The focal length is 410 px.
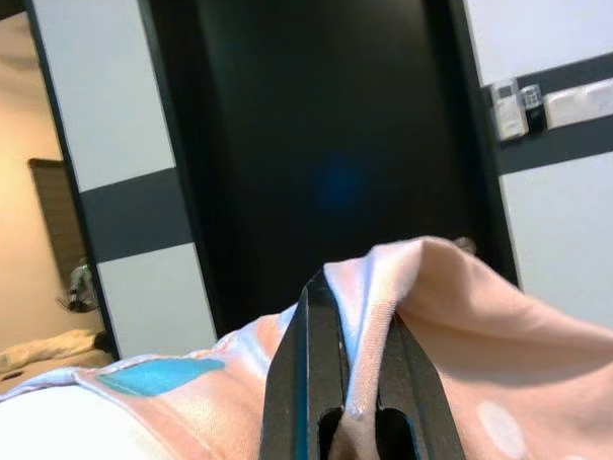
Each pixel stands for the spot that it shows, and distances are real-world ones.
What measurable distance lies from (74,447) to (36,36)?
1.489 m

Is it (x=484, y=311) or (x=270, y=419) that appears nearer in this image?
(x=270, y=419)

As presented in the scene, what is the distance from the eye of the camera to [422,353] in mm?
78

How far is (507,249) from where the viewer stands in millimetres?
1051

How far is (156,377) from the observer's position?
0.322ft

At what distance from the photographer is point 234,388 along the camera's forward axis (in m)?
0.096

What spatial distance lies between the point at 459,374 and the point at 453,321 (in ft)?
0.048

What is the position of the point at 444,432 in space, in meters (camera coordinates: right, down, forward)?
(0.022, 0.033, 0.066)

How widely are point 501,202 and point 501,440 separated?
3.469 ft

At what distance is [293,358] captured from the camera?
0.077m

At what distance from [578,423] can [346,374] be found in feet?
0.281

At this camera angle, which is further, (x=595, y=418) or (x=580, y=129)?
(x=580, y=129)

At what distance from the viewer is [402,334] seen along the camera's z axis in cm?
8.1

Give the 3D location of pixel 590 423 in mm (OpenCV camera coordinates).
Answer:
(80, 55, 116)

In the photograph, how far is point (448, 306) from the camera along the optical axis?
0.108 m

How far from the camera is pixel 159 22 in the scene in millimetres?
1147

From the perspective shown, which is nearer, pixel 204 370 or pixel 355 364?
pixel 355 364
